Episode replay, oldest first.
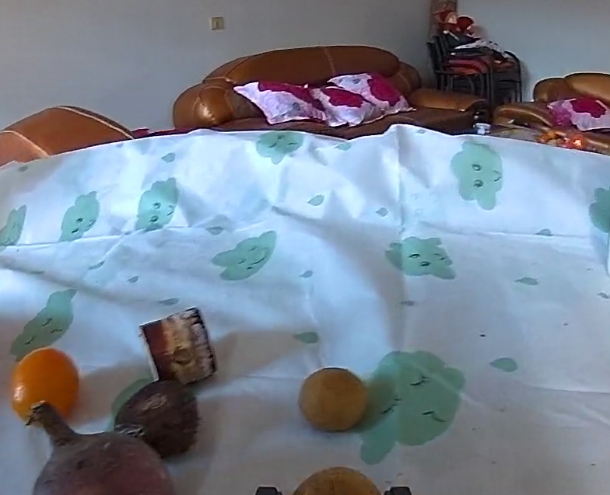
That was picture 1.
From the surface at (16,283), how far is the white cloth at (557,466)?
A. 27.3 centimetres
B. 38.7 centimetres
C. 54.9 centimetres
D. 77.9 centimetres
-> B
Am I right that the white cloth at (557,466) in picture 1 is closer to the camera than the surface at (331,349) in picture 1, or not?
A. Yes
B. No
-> A
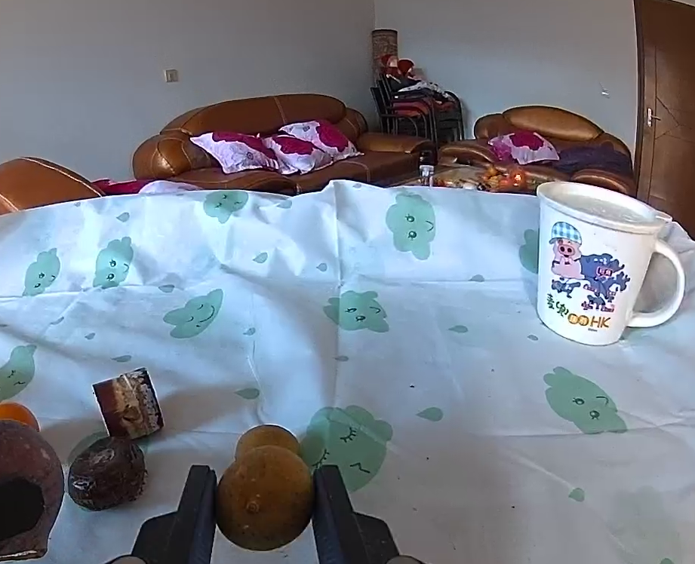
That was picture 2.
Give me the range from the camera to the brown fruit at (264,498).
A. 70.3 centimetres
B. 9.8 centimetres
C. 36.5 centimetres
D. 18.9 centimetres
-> B
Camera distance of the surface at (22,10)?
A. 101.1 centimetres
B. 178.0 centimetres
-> B
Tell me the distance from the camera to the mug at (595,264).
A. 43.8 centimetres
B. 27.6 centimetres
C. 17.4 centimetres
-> B
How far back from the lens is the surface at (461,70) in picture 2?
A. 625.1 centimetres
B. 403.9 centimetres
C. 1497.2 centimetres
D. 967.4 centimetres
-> B
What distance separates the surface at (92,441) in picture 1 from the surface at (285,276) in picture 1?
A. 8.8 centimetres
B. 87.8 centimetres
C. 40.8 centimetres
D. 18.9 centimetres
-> D
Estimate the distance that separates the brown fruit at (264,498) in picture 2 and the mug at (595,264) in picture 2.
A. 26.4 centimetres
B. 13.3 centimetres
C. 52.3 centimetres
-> A
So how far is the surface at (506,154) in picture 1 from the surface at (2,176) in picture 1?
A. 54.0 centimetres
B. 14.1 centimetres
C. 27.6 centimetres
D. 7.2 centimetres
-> A
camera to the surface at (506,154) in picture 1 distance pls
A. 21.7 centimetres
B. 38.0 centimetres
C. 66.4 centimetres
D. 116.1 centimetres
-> B
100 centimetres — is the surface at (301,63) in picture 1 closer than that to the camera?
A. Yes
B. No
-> B
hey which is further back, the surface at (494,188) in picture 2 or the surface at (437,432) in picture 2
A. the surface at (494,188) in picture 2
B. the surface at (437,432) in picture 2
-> A
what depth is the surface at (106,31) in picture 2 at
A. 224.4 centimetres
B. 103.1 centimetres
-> A
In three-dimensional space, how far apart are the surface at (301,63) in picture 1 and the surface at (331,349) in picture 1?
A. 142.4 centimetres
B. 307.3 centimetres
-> B
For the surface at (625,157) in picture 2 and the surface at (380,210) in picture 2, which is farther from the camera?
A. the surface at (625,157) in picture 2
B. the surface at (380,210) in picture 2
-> A
